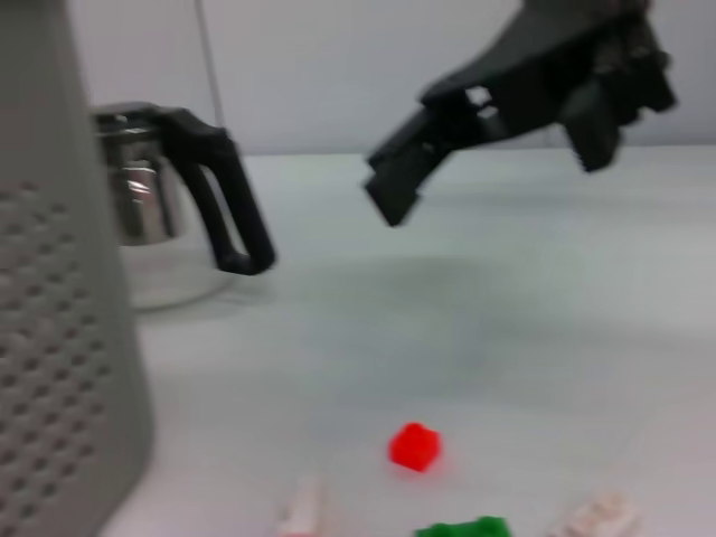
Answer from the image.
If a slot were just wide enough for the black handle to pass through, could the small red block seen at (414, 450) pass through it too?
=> yes
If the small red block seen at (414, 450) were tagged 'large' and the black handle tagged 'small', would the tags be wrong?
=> yes
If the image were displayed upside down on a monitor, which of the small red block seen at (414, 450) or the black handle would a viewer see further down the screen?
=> the black handle
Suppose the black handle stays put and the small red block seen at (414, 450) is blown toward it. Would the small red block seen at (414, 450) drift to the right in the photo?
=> no
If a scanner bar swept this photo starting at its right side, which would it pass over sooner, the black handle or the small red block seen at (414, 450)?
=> the small red block
